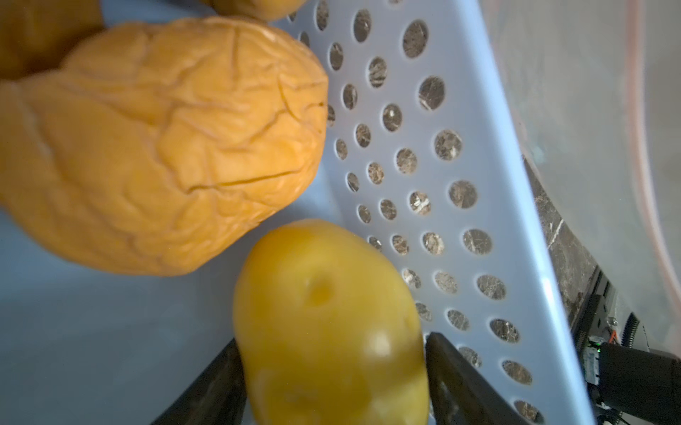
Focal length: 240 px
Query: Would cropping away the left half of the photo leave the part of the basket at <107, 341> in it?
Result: no
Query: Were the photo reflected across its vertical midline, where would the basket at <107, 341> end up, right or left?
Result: right
